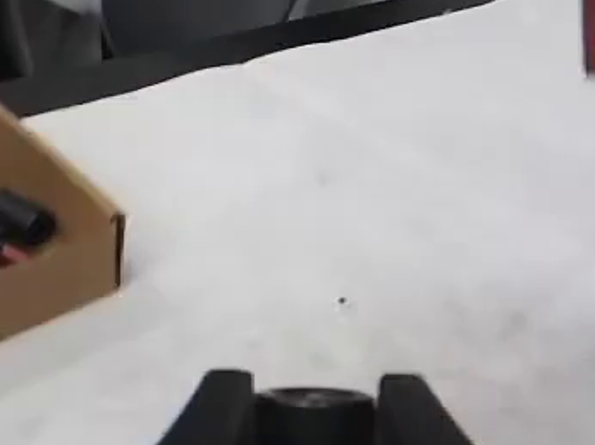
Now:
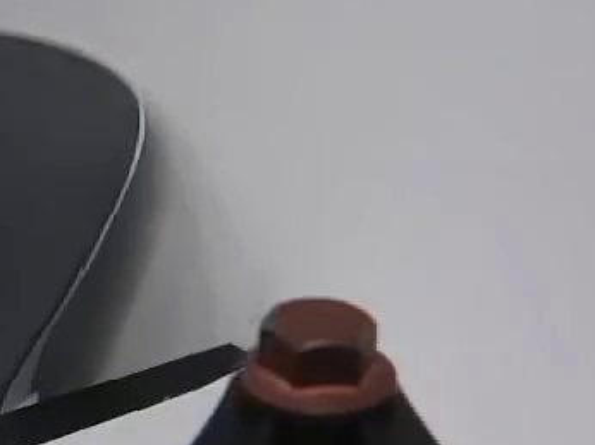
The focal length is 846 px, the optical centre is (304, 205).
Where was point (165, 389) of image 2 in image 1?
[447, 5]
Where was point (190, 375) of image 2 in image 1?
out of view
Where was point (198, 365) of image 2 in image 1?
out of view
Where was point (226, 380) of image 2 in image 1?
out of view
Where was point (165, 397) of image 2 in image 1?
[447, 11]
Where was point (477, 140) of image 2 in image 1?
out of view
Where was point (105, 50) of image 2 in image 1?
out of view
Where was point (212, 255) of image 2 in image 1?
out of view
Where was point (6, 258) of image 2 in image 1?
out of view
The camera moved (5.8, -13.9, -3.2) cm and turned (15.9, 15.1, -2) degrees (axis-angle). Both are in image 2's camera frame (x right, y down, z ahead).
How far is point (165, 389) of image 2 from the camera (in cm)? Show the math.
Same point in image 1: (447, 5)
Lens distortion: small
With the camera's turn undone = (447, 5) rotated by (-15.9, -15.1, 2) degrees = (223, 246)
Shift in y = 246 − 389 = -143 px
Pixels from centre = 246 − 205 = 41 px
Depth = (focal length × move down − pixels from centre × move ahead) / shift = (846 × (-13.9) − 41 × (-3.2)) / (-143) = (-11759.4 − (-131.2)) / (-143) = -11628.2 / (-143) = 81.3 cm
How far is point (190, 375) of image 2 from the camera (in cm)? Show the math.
Same point in image 1: out of view, so can't triangulate
Depth ≈ 86.1 cm
